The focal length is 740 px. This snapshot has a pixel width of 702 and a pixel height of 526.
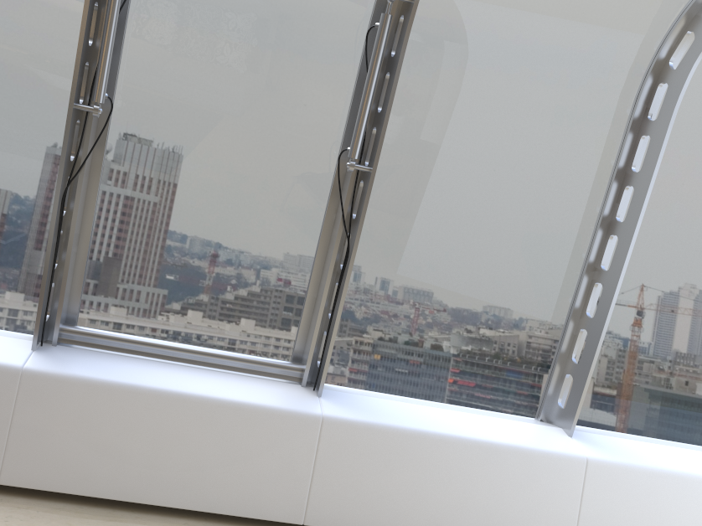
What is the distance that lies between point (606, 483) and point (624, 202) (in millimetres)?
1622

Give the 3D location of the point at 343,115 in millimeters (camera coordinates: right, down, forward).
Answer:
(-40, -817, 4087)

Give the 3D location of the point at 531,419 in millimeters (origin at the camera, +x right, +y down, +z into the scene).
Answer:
(1137, 984, 4756)

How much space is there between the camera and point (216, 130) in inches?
158

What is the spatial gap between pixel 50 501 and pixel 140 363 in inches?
31.5

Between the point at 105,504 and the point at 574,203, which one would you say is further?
the point at 574,203

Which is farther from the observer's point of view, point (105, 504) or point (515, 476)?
point (515, 476)

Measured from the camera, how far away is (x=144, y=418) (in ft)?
12.3

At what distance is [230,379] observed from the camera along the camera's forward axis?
409 cm

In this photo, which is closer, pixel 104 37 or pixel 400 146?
pixel 104 37

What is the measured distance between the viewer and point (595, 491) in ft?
14.0

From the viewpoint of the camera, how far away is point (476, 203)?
4.33 meters

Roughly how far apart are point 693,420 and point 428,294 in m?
2.01

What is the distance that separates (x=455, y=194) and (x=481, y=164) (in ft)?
0.74

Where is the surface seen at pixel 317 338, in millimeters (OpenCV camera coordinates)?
(-200, 444, 4360)

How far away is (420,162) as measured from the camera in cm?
422

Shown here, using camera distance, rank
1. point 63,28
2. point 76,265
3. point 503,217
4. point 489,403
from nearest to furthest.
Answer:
point 63,28, point 76,265, point 503,217, point 489,403

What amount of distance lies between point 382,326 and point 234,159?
131 cm

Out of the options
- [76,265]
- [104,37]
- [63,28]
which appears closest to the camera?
[104,37]

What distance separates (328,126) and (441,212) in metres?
0.83

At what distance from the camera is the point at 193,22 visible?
12.6 ft

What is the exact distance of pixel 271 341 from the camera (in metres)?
4.36

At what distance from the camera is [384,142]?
4160mm
